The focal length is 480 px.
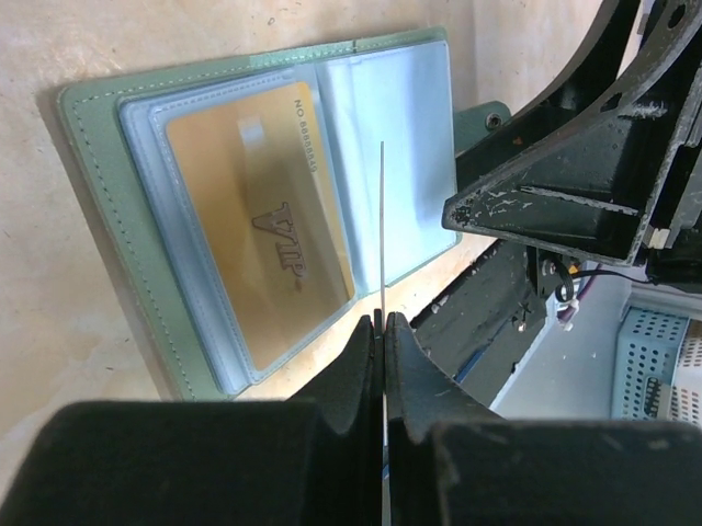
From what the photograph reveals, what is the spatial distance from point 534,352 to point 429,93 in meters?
0.283

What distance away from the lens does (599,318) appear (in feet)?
1.882

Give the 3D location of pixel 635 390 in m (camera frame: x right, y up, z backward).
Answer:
(0.437, -0.196, -0.693)

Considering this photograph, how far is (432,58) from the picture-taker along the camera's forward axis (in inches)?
7.74

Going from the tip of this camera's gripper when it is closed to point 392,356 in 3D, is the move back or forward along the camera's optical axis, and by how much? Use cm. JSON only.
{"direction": "back", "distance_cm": 4.5}

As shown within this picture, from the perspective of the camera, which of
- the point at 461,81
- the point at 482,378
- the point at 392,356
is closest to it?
the point at 392,356

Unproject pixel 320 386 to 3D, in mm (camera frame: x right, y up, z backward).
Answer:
(-5, -23, -89)

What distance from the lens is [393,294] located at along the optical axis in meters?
0.236

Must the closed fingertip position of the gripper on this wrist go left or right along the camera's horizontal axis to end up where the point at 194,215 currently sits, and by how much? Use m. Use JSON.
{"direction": "left", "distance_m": 0.054}

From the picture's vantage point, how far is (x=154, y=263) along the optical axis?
134 millimetres

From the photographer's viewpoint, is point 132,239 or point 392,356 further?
point 132,239

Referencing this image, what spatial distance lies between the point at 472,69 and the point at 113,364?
0.222m

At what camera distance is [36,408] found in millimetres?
125

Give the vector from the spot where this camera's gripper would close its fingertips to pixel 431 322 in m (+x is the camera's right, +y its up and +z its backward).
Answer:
(0.035, -0.014, -0.117)

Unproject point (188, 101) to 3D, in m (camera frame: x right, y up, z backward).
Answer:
(-0.044, 0.044, -0.130)

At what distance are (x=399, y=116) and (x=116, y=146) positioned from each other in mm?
108

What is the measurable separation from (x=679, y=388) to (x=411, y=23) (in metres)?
0.681

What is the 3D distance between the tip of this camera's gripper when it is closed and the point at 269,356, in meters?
0.044

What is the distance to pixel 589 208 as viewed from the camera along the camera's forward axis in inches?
7.54

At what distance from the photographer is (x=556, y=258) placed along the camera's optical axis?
0.370m

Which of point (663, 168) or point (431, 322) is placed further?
point (431, 322)

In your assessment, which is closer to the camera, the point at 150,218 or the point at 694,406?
the point at 150,218

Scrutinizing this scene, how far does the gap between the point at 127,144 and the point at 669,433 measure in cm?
12.9

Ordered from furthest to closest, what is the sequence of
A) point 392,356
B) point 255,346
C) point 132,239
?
point 255,346
point 132,239
point 392,356

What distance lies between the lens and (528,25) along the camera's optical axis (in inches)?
11.74

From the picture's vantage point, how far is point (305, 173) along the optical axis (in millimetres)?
165
